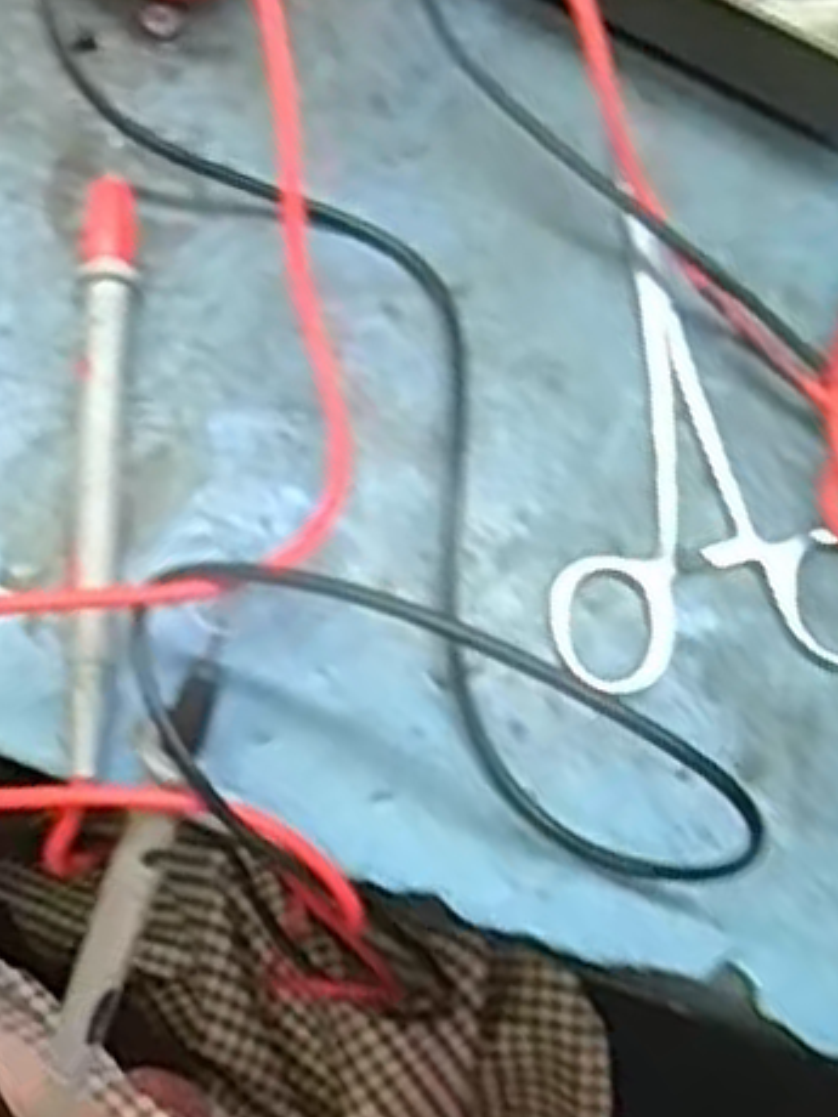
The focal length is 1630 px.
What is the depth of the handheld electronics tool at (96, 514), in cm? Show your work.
Edge pixels: (109, 174), (92, 779)
Physical size parallel to the image plane ~ 12.7 cm
Apparent size = sqrt((109 - 92)**2 + (779 - 174)**2) = 605 px
Distance from the camera = focal length * physical size / apparent size = 1630 * 12.7 / 605 = 34.2 cm
